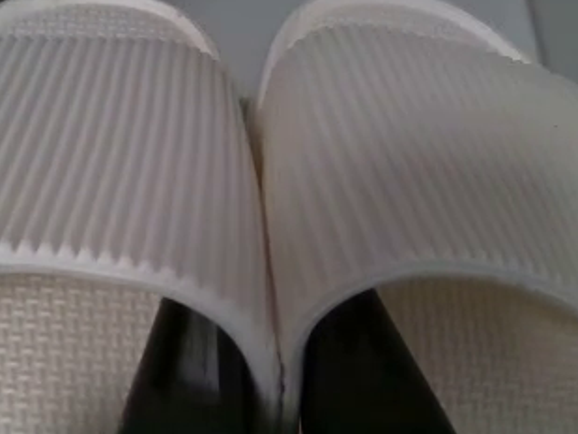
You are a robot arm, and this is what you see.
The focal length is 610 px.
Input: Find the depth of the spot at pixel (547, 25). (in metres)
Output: 0.307
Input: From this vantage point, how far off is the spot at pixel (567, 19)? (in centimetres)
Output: 28.5
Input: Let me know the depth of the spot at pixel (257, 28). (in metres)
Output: 0.312
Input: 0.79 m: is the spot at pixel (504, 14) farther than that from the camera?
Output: No
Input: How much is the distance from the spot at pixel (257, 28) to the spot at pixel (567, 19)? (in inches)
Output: 5.5
